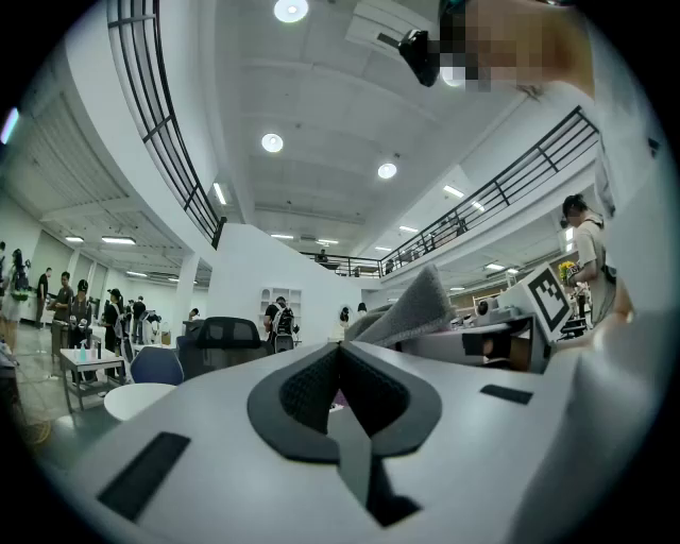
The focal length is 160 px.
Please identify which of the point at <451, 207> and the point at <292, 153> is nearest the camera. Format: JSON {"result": "point at <292, 153>"}
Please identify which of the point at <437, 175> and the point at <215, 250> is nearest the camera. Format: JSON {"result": "point at <215, 250>"}
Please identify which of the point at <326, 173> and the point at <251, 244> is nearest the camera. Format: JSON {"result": "point at <251, 244>"}
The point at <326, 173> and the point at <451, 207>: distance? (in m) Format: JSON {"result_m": 4.93}
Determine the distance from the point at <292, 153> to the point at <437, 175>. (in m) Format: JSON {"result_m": 4.27}
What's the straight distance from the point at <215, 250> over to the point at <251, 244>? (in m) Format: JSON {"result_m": 0.84}
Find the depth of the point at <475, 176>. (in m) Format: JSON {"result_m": 2.76}
